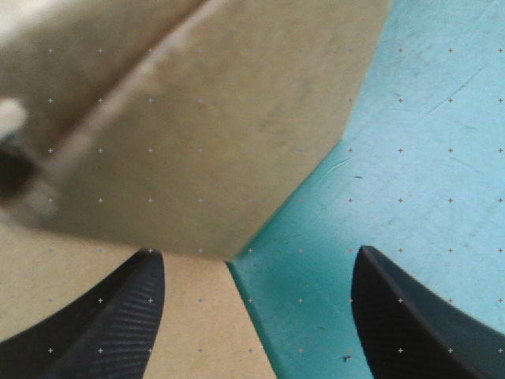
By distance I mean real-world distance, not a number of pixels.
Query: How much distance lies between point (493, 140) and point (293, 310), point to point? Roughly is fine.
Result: approx. 15 centimetres
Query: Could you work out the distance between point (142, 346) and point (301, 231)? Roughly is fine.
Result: approx. 14 centimetres
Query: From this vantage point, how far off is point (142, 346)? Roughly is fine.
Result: approx. 10 centimetres
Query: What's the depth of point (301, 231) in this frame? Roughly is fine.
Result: approx. 23 centimetres
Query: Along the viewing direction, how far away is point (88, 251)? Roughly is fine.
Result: approx. 24 centimetres
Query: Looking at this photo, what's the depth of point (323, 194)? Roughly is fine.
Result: approx. 23 centimetres
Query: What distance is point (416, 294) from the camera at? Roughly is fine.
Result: approx. 9 centimetres
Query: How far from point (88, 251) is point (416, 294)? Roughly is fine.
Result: approx. 21 centimetres
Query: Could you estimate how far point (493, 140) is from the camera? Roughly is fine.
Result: approx. 22 centimetres
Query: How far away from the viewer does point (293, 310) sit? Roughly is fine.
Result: approx. 22 centimetres
